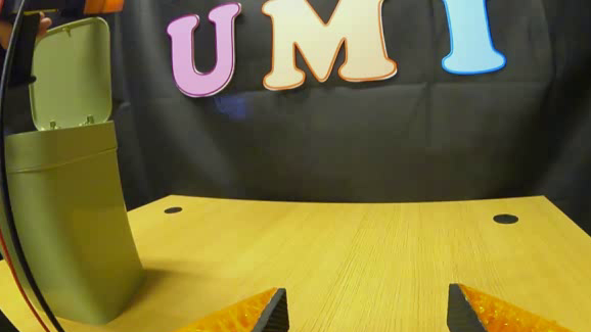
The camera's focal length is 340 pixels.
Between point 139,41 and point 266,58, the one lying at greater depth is point 139,41.
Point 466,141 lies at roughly 0.708 m from the camera.
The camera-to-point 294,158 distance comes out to 0.893 m.
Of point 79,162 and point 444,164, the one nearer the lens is point 79,162.
